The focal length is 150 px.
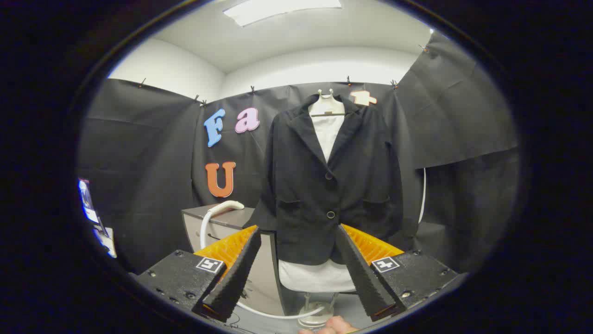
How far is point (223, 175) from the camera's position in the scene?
3.319 feet

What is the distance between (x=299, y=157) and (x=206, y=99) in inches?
64.47

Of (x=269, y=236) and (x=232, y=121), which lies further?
(x=232, y=121)

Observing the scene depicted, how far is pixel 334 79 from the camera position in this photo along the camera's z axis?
3.299ft

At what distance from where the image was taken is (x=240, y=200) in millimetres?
978

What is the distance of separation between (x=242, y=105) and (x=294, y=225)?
1094 millimetres

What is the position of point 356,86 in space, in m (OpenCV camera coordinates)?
(0.431, -0.738, 0.930)

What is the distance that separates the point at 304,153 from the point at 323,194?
0.490ft

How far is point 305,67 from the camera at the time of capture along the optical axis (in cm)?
110.8

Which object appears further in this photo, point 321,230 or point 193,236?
point 193,236

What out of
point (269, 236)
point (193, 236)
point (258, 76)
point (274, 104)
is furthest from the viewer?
point (258, 76)

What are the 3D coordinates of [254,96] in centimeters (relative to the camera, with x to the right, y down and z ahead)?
(-37.3, -67.3, 103.2)

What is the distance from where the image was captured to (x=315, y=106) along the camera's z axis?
52.2 centimetres

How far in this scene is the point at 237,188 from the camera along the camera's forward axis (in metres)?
0.99

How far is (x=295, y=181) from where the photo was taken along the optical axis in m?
0.44

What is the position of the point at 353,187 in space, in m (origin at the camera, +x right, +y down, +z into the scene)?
(0.151, 0.061, 0.409)

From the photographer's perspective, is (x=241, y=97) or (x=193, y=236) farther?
(x=241, y=97)

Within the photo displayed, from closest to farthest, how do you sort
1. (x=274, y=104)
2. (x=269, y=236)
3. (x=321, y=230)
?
(x=321, y=230)
(x=269, y=236)
(x=274, y=104)

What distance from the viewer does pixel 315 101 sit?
1.746 feet

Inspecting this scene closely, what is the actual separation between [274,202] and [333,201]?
0.701 feet

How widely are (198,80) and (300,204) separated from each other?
188.1 cm

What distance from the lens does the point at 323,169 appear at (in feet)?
1.41

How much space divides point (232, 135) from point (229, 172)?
32.3cm
